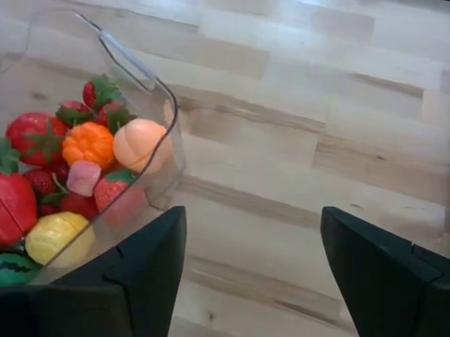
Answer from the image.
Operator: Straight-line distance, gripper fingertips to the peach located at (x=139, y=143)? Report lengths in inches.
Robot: around 8 in
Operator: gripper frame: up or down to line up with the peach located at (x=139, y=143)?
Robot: down
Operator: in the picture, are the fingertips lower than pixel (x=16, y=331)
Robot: no
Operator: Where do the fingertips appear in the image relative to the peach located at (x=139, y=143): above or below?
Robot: below
